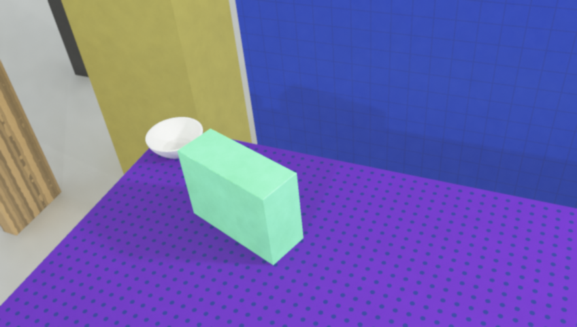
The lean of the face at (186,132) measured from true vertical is 41 deg.
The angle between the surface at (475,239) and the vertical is 90 deg.
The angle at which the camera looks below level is 40 deg.
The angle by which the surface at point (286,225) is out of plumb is 0 deg.
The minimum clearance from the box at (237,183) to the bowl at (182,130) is 10.0 centimeters.
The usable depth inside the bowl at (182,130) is 3.0 centimeters.
